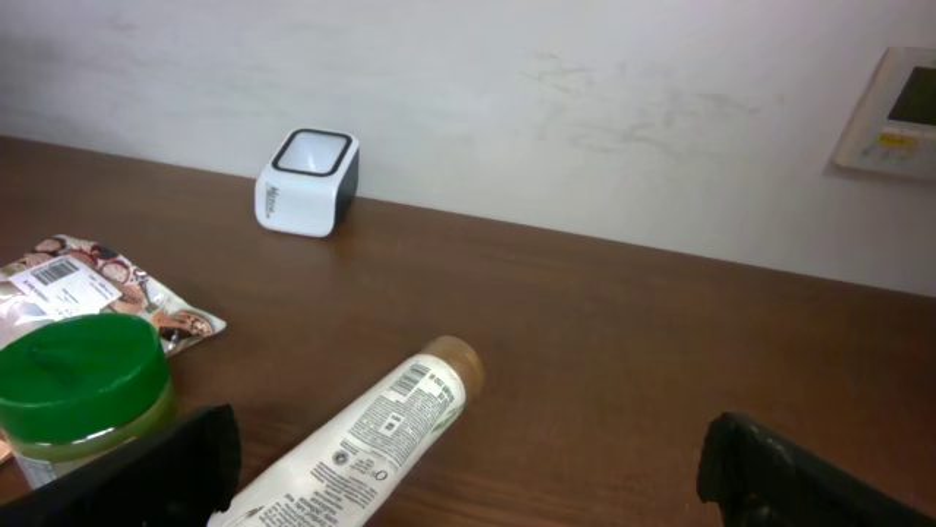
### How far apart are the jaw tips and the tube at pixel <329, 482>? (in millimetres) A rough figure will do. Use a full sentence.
Right now, the tube is 170 mm from the gripper tips.

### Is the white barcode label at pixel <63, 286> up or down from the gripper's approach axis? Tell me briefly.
Move down.

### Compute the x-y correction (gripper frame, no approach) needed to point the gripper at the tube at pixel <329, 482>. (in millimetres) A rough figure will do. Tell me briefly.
Shift 67 mm left and 125 mm down.

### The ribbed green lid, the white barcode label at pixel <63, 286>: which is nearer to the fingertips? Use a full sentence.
Comparing the ribbed green lid with the white barcode label at pixel <63, 286>, the fingertips are nearer to the ribbed green lid.

